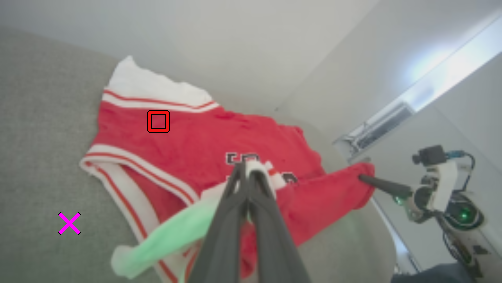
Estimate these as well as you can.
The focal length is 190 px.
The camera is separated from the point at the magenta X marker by 5.6 inches.
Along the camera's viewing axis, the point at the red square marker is 10.4 inches out.
